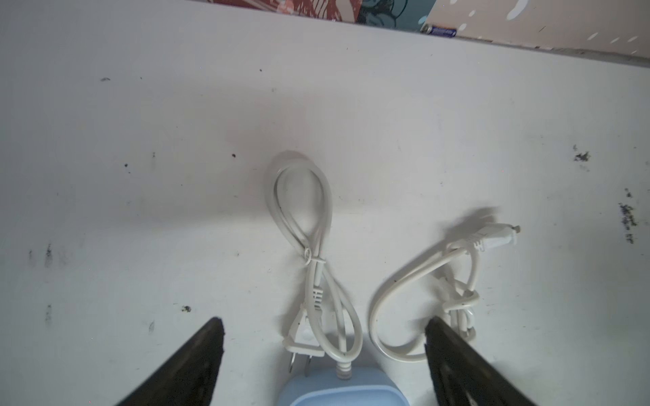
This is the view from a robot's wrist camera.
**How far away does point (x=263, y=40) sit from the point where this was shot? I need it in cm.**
22.4 centimeters

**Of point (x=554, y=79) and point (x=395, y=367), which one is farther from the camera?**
point (x=554, y=79)

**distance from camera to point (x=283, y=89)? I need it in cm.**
21.9 centimeters

